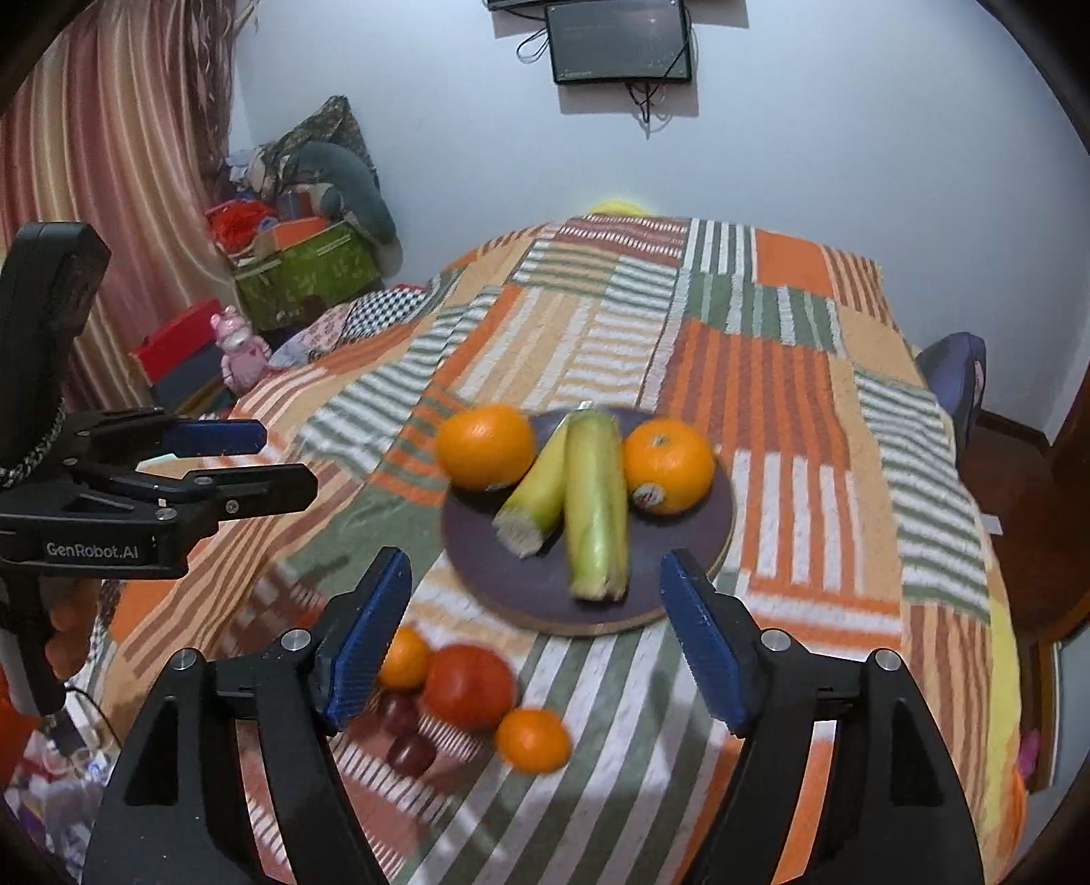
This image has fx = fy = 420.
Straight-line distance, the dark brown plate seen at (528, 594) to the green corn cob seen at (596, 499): 3 in.
